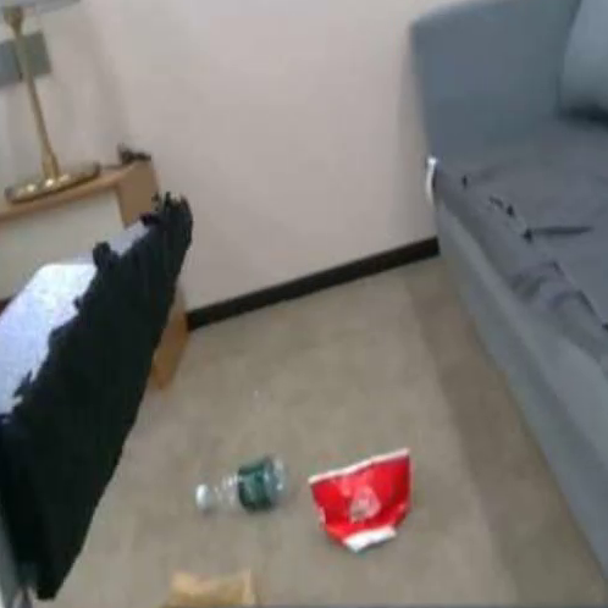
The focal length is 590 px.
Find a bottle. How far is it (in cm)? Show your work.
Location: (258, 485)
Edge pixels: (199, 508), (284, 476)
Span in the image = sqrt((284 - 199)^2 + (508 - 476)^2) = 91 px
Physical span ≈ 16.8 cm
Depth = focal length * physical span / span in the image = 590 * 16.8 / 91 = 108.9 cm
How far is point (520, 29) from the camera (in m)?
1.69
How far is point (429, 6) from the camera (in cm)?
181.9
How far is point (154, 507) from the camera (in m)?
1.15
